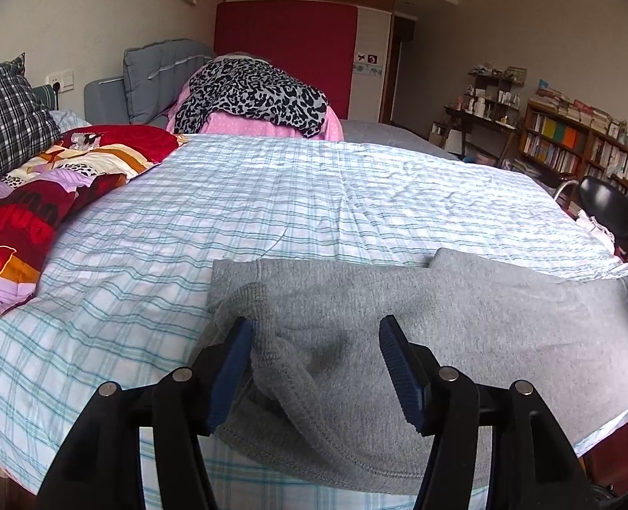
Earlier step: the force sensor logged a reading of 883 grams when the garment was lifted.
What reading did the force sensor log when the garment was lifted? The force sensor logged a reading of 883 grams.
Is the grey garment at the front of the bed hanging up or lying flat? It is lying mostly flat on the bed, with some creases at one end.
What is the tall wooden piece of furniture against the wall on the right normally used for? It is a bookcase, normally used for storing books.
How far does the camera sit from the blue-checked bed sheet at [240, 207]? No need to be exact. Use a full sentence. The distance from the camera to the blue-checked bed sheet at [240, 207] is 41 centimetres.
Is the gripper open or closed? The jaws are open.
